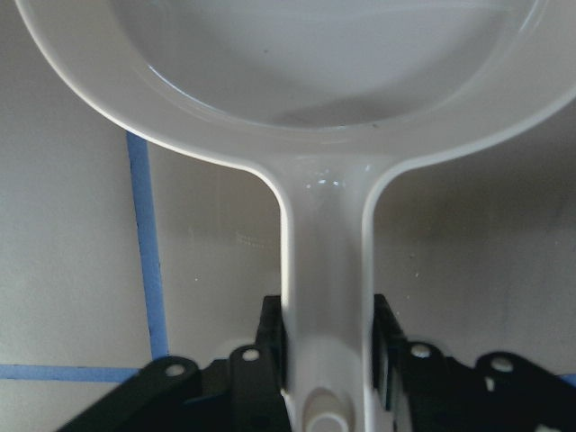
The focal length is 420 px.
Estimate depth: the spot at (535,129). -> about 19.7 cm
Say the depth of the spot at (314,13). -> about 17.8 cm
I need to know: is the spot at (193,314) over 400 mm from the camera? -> no
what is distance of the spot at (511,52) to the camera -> about 17.7 cm
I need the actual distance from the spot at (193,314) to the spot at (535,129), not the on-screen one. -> about 19.5 cm
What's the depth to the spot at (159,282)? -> about 22.4 cm
